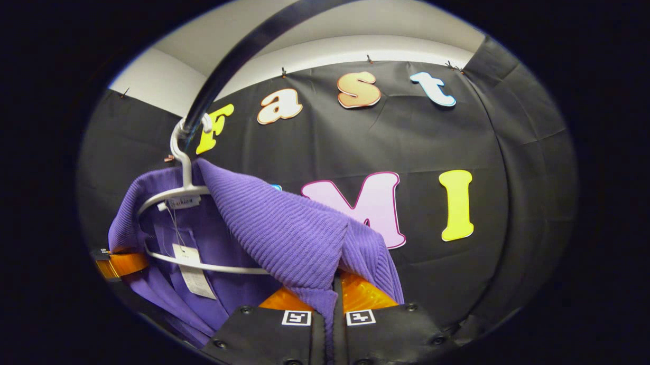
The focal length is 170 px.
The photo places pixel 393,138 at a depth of 57.5cm.
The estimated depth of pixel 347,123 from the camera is 62.5cm.
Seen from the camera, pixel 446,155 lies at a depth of 51.7cm.
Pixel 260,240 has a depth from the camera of 9.1cm.
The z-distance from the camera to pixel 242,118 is 74.8cm.
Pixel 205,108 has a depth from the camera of 10.3cm.
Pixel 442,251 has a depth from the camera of 44.8cm.
